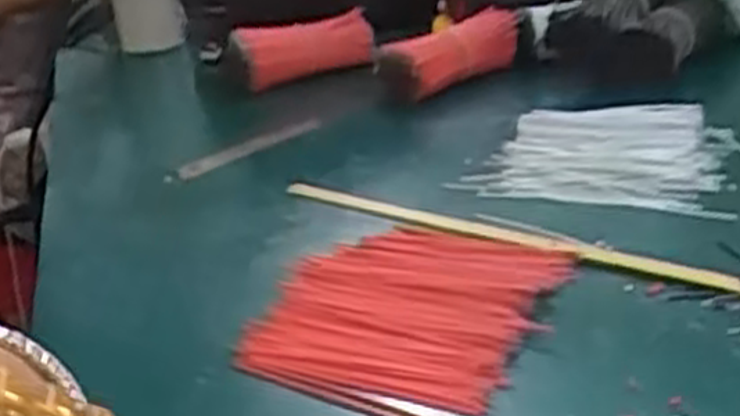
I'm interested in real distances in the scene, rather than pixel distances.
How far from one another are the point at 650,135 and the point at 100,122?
0.682 meters

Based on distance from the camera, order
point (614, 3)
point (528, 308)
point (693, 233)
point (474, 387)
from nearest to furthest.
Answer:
point (474, 387) < point (528, 308) < point (693, 233) < point (614, 3)

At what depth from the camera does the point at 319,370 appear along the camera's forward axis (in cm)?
33.3

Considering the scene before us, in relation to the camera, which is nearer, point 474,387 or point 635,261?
point 474,387

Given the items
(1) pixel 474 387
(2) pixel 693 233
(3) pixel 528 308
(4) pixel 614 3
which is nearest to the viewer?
(1) pixel 474 387

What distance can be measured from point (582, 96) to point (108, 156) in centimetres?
63.4

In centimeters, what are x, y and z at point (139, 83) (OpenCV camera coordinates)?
(-19.5, -10.5, 92.0)

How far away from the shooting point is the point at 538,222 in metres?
0.413

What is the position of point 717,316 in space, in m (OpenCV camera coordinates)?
(0.106, 0.033, 0.332)

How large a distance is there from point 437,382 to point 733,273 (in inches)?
4.29

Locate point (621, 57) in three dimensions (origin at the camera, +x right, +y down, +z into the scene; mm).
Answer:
(114, -68, 495)

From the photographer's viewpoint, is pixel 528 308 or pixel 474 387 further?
pixel 528 308

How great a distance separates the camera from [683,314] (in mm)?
338

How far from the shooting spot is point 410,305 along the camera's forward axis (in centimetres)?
35.7

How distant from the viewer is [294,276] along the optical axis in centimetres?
38.9

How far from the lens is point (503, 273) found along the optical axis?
36.4 centimetres

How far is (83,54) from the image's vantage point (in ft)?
3.335

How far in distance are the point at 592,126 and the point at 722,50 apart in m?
0.108

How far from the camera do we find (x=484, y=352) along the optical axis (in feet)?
1.065

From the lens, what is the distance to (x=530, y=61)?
1.693ft

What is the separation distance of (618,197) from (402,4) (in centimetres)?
25.9

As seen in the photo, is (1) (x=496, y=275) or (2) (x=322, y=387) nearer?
(2) (x=322, y=387)

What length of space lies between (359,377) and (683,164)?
6.55 inches
